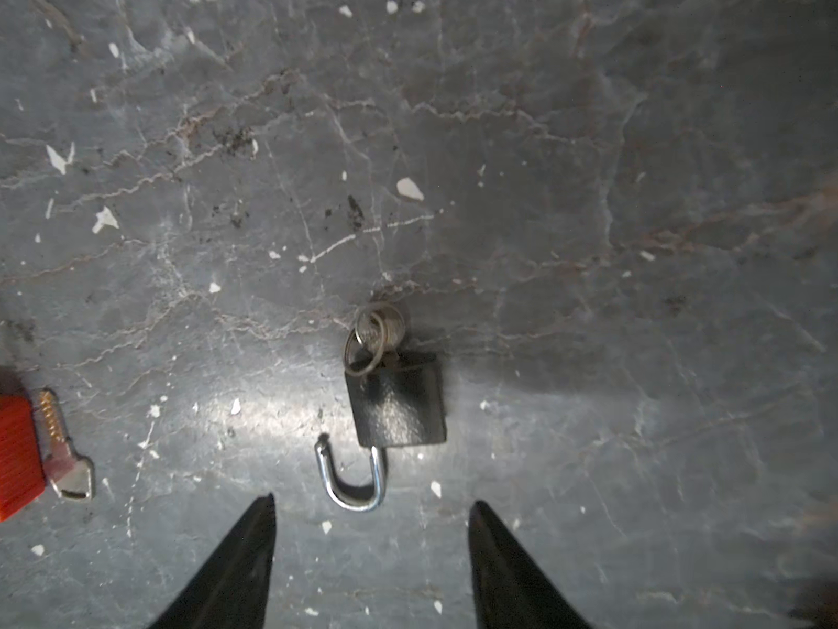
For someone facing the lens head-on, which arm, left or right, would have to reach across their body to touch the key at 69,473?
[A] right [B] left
B
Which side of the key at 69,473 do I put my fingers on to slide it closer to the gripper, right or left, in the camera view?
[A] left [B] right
A
